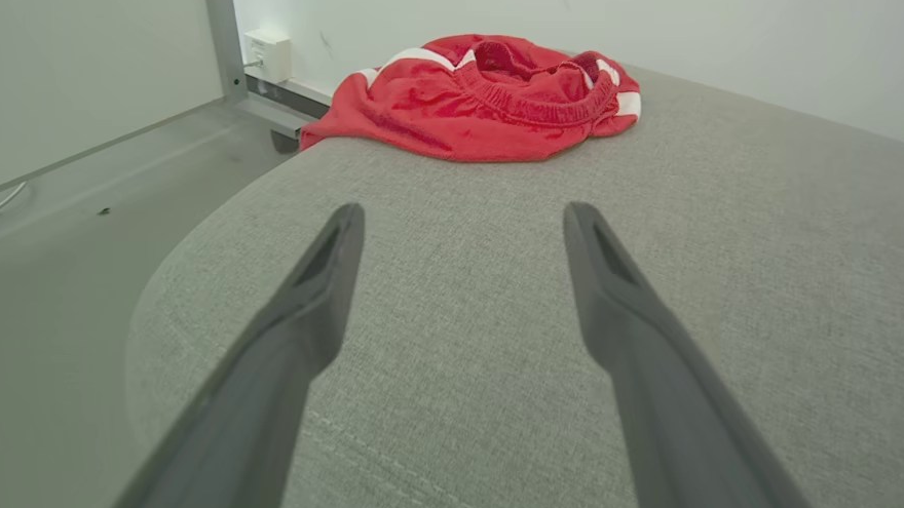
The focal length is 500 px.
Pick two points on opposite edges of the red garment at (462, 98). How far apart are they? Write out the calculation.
Physical size ≈ 25.5 cm
Edges: (333, 98), (639, 98)
Size in the image = 639 - 333 = 306 px
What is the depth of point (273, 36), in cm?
99.1
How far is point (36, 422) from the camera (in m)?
0.50
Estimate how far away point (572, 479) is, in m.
0.19
